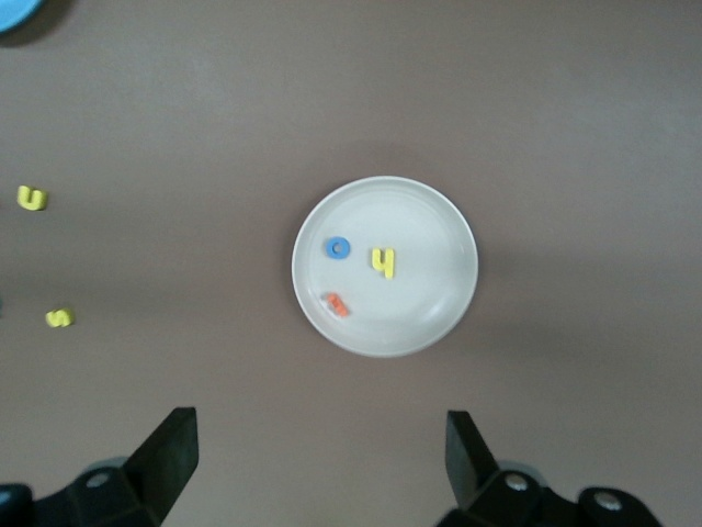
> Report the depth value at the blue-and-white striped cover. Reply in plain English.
No blue-and-white striped cover in view, so I can't say.
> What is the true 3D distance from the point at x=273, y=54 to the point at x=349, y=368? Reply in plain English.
~0.357 m
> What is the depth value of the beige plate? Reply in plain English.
I'd say 0.480 m.
